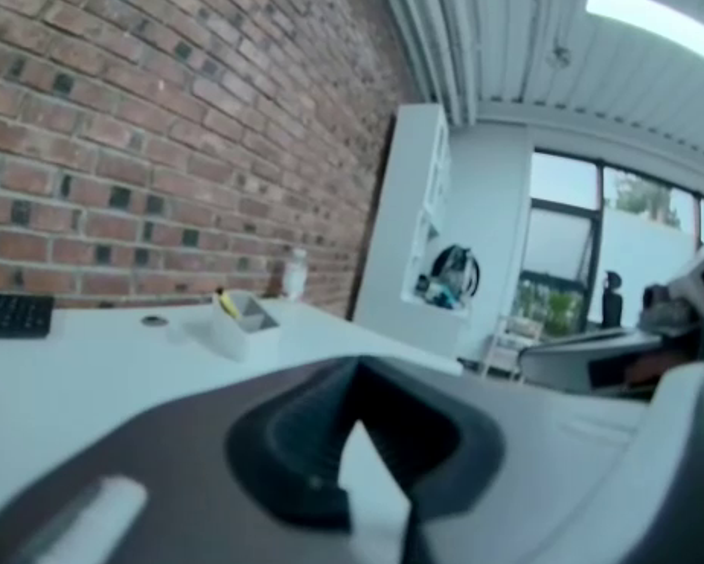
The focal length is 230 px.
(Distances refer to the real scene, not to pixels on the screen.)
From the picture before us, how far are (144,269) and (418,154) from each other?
1.276m

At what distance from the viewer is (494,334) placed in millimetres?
1928

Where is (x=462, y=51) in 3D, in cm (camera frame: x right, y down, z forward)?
(76.4, -152.5, 98.1)

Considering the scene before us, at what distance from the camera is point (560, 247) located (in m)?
1.901

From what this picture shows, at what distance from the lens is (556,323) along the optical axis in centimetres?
197.3

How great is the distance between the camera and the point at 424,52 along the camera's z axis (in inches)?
43.13

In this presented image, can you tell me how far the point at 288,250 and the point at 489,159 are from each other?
2.328 metres

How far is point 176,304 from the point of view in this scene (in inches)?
19.43

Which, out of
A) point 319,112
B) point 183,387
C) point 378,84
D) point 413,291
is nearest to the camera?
point 183,387

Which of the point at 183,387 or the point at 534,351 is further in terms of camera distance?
the point at 183,387

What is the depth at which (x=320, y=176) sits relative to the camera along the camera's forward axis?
81.9 centimetres

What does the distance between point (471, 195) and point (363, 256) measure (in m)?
1.513

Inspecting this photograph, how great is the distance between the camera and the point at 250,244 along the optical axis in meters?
0.646

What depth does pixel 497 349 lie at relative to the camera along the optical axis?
6.333ft

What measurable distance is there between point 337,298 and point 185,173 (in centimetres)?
92.1

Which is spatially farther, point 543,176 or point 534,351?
point 543,176

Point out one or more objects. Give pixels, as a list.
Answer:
- box [240, 320]

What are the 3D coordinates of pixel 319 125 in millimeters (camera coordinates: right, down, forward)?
(-124, -571, 717)
